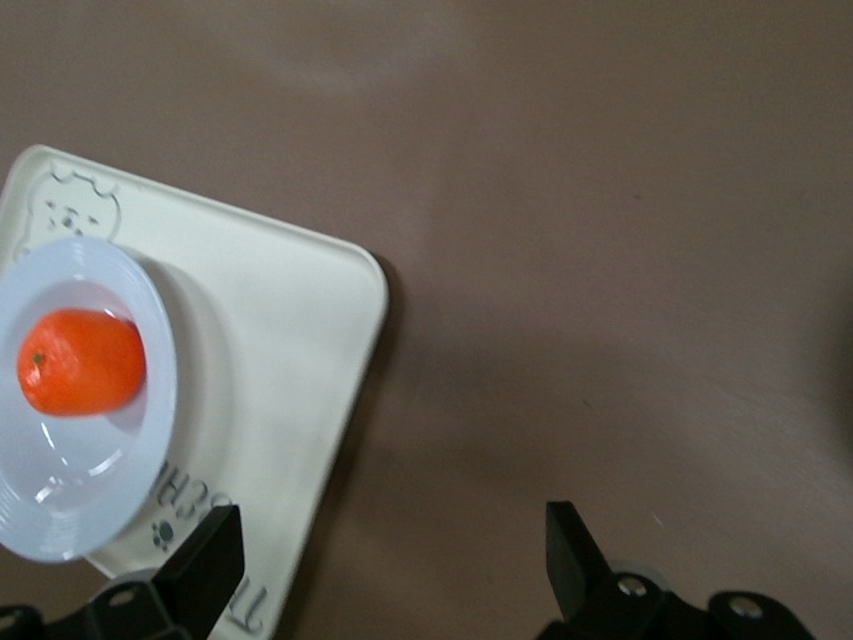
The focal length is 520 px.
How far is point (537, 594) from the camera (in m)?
0.259
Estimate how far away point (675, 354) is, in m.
0.249
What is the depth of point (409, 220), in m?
0.310
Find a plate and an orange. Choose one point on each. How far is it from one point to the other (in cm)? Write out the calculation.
Plate: pixel (77, 476), depth ≈ 38.0 cm
Orange: pixel (81, 359), depth ≈ 33.2 cm
Difference across the image ≈ 9.8 cm
Depth difference = 38.0 − 33.2 = 4.8 cm
Total distance = √(difference across the image² + depth difference²) = √(9.8² + 4.8²) = 10.9 cm
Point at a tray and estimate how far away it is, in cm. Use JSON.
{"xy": [276, 306], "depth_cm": 33.6}
